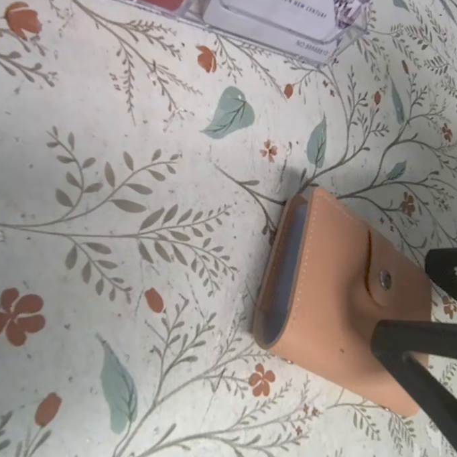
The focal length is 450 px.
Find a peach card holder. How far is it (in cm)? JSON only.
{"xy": [339, 283], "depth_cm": 20.7}
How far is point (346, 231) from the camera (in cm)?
21.6
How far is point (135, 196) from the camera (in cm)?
17.4
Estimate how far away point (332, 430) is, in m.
0.226
